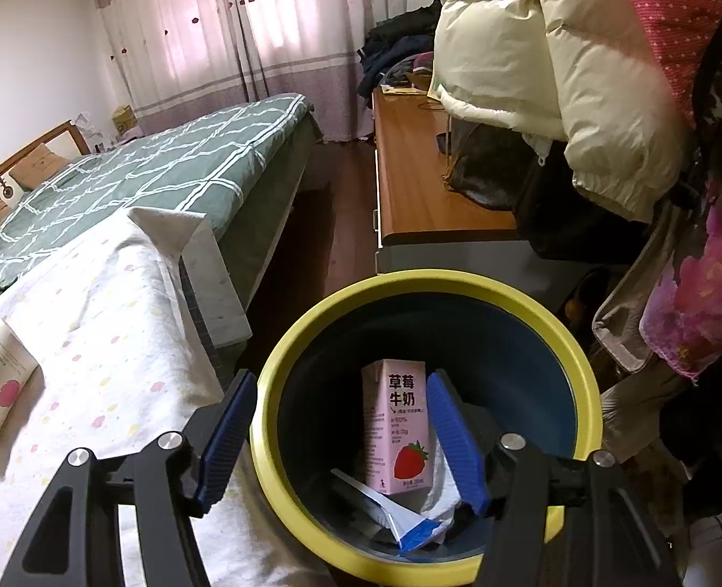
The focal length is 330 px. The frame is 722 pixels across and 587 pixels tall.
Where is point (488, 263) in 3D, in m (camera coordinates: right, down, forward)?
(0.232, -0.054, 0.567)

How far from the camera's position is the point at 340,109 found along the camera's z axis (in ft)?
7.967

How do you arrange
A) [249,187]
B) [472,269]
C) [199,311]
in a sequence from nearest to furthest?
[199,311], [472,269], [249,187]

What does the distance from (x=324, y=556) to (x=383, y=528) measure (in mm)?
153

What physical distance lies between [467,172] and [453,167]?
0.035 meters

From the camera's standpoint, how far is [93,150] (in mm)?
2115

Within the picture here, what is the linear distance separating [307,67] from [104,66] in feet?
7.165

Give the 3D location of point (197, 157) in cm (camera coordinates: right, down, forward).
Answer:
(-62.0, -52.7, 108.2)

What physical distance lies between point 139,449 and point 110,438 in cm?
2.5

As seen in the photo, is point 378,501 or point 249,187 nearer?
point 378,501

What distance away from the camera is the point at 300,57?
86.19 inches

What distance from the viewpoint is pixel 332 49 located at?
6.941ft

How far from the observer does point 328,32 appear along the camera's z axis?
2.026 m

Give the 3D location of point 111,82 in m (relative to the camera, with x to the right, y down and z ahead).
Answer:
(-2.477, -2.160, 2.096)

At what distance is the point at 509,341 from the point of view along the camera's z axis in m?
0.261

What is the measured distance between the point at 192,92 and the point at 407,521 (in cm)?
330.1

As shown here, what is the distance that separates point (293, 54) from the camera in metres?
2.177

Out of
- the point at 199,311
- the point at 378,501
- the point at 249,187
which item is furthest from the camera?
the point at 249,187

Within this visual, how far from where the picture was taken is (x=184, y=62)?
6.958ft

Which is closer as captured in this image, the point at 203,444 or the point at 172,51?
the point at 203,444

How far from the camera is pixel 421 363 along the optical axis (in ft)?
1.006

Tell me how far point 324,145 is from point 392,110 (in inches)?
63.08

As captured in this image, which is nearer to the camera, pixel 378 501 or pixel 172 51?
pixel 378 501
